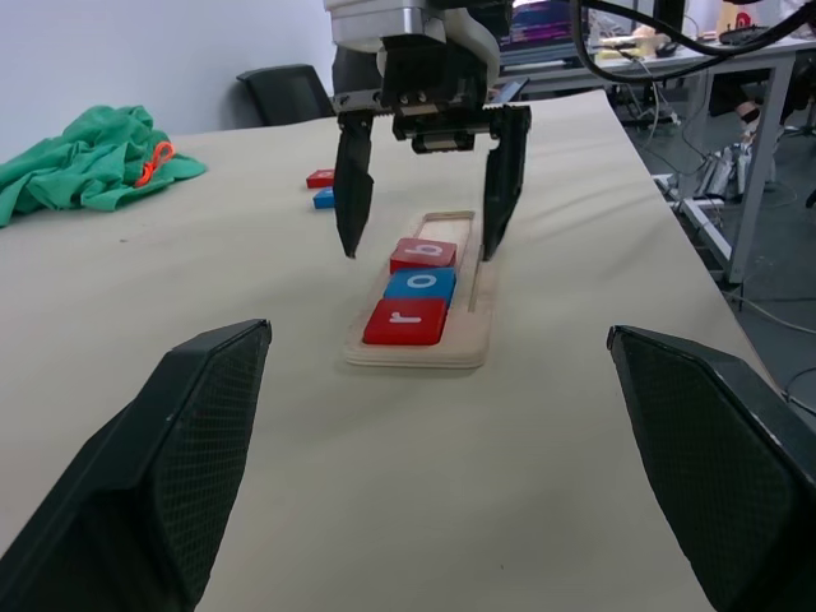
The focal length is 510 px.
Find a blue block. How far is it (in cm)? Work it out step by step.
Position in the image: (421, 281)
Edges: (391, 279), (454, 287)
Apparent size = √((454 - 391)² + (287 - 279)²) = 64 px
Real size ≈ 3.0 cm
Distance from the camera = focal length · real size / apparent size = 510 · 3.0 / 64 = 23.9 cm
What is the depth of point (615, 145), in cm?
42.4
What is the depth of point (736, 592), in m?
0.064
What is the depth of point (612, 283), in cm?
23.2
